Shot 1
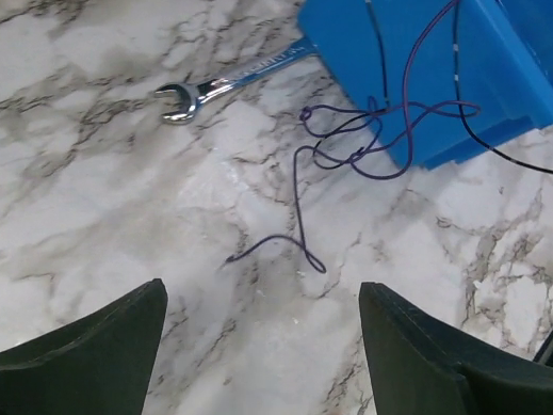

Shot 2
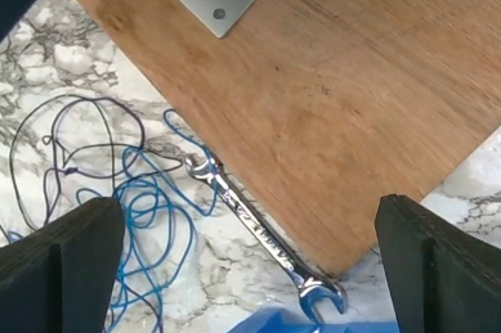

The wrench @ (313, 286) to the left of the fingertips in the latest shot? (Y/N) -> N
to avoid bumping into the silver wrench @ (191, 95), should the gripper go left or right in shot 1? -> right
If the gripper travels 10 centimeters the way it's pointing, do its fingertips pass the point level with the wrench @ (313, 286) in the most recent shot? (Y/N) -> Y
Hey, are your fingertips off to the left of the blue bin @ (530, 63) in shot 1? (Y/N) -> Y
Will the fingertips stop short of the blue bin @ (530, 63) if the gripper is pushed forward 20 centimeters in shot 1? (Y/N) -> N
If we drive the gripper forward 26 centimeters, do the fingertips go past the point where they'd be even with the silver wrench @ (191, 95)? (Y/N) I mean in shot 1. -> Y
